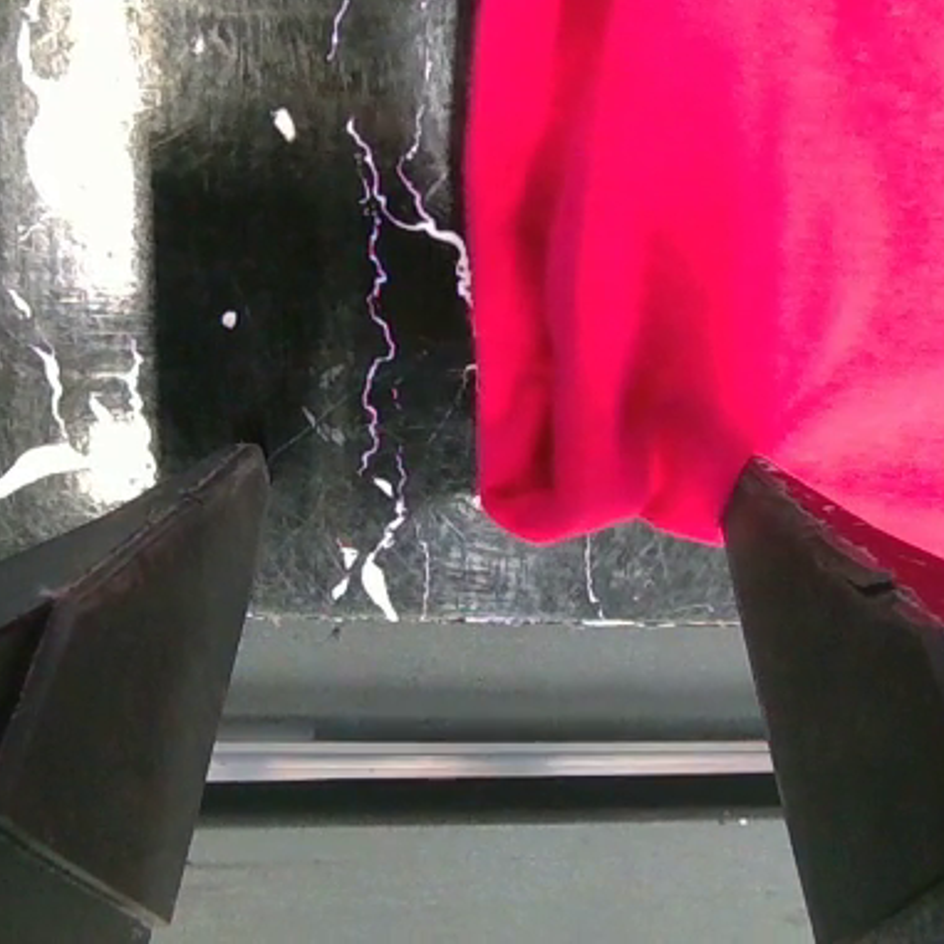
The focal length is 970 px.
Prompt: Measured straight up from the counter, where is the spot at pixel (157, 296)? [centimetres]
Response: 0.0cm

